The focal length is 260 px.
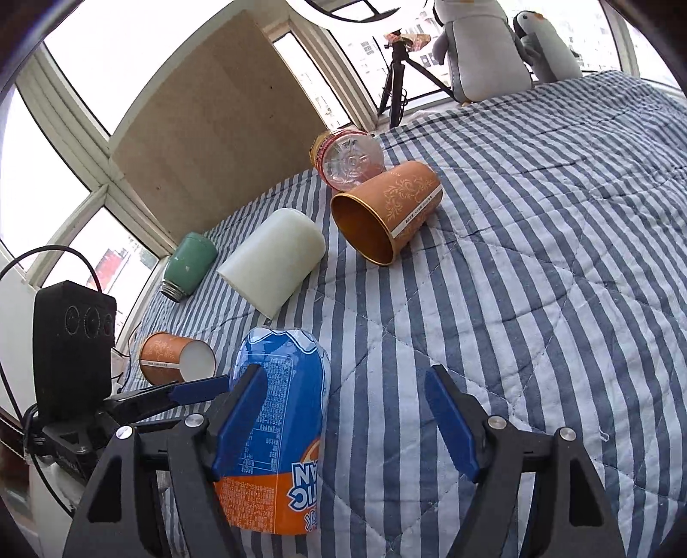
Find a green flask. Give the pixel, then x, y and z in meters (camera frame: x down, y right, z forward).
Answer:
(189, 266), at (-0.051, -0.270, 0.403)

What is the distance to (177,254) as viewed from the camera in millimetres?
400

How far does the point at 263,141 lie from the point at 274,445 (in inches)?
21.20

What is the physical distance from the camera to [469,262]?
0.18 m

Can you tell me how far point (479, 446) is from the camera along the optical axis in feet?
0.20

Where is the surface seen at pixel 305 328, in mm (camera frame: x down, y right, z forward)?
(28, -34, 228)

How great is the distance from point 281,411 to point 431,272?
0.473 feet

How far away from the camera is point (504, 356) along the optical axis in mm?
131

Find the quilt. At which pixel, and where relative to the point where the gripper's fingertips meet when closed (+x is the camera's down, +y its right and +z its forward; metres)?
(537,258), offset (-0.064, 0.137, 0.023)

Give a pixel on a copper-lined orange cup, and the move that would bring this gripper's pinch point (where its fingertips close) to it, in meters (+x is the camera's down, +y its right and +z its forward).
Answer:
(387,215), offset (-0.095, 0.029, 0.053)

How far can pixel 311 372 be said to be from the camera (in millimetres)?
145

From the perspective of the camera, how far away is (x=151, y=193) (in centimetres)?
54.7

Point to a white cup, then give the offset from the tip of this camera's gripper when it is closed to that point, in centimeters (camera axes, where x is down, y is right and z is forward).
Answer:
(275, 262), offset (-6.6, -6.2, 9.8)

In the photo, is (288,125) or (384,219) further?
(288,125)

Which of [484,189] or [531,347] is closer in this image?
[531,347]

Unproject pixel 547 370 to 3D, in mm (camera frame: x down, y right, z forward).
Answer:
(41, 113, 112)

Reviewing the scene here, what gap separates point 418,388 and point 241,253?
184 mm

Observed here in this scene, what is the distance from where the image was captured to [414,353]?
6.42 inches

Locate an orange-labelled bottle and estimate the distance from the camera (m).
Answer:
(350, 161), 0.289 m

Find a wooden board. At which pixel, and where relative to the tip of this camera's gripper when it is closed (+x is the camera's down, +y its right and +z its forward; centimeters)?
(206, 137), offset (-38.5, -30.5, 32.0)

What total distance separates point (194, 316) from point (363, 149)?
34.0 cm

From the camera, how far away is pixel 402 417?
0.464 feet

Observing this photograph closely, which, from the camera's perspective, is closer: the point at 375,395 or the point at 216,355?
the point at 375,395
